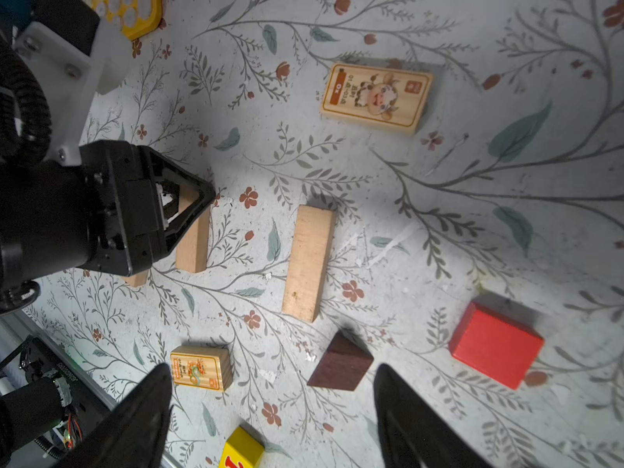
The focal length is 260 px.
<question>In the camera on the hand, the yellow cube is how much up or down from the gripper center line? In centimeters, please.</question>
<answer>16.2cm down.</answer>
<question>Which side of the fingers is the yellow cube on, and how far over? In centimeters, please.</question>
<answer>2.2cm left.</answer>
<question>Distance of the red block from the gripper fingertips? In centimeters, please.</question>
<answer>Approx. 12.4cm.</answer>
<question>What is the projected distance from the fingertips to the yellow cube along the approach direction? In centimeters, please.</question>
<answer>Approx. 5.4cm.</answer>
